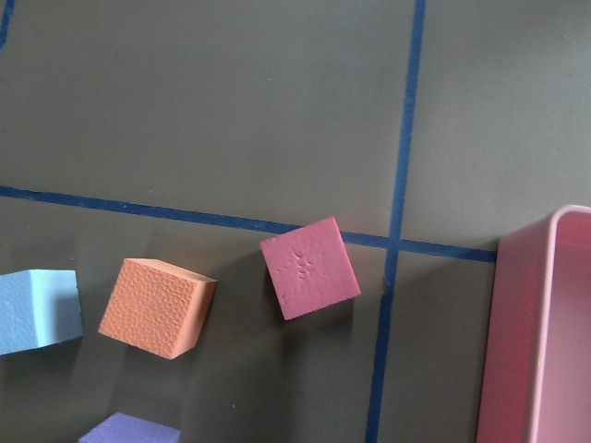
The camera is separated from the spot at (174, 294) by 32.2 centimetres.
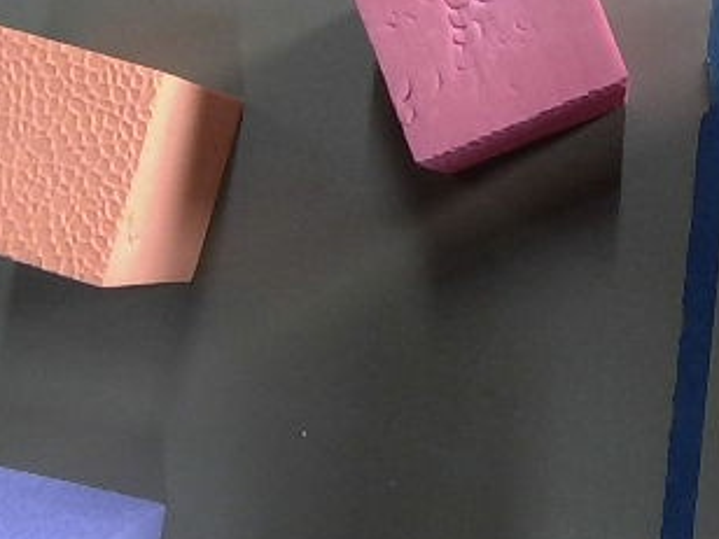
The camera is separated from the spot at (535, 500) by 33.5 centimetres.
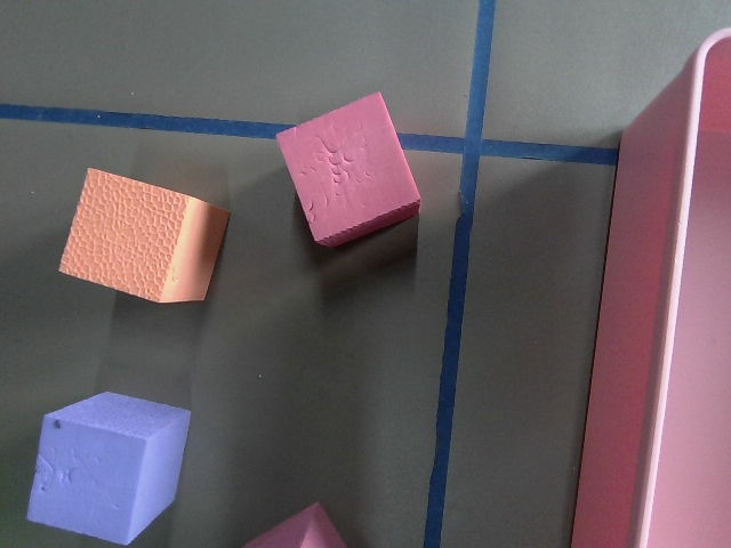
The camera is separated from the spot at (488, 279) by 32.6 centimetres.
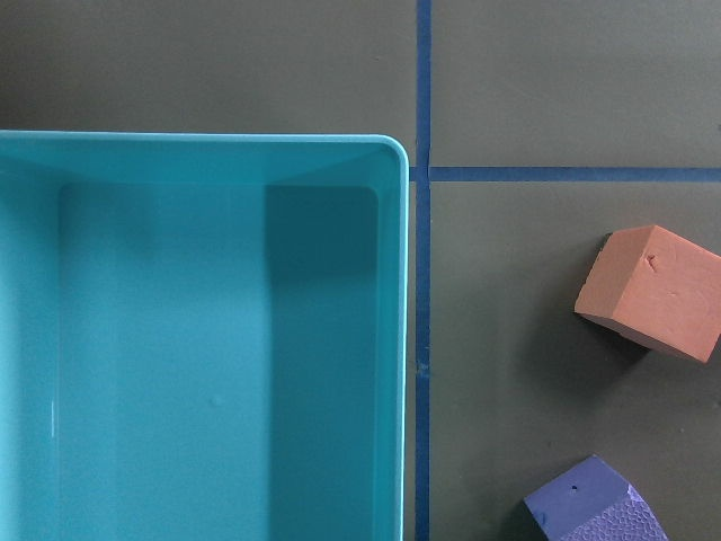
The camera is separated from the spot at (350, 514) by 36.6 centimetres.
